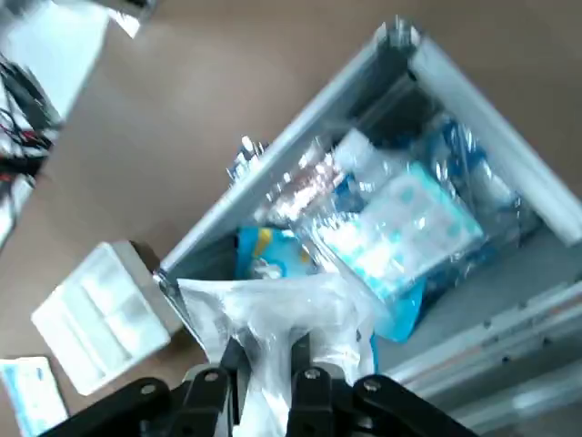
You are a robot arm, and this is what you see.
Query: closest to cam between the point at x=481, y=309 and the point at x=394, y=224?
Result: The point at x=481, y=309
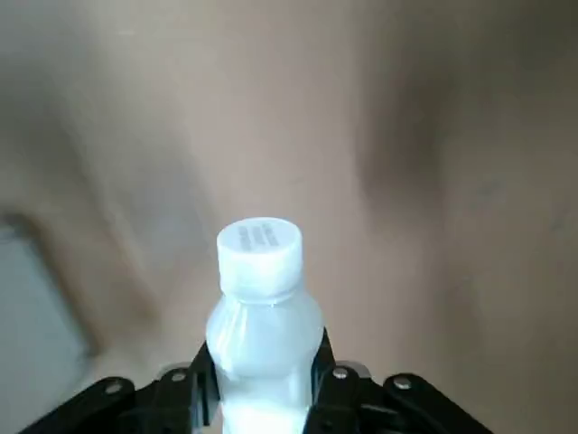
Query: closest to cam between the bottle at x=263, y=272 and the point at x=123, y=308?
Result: The bottle at x=263, y=272
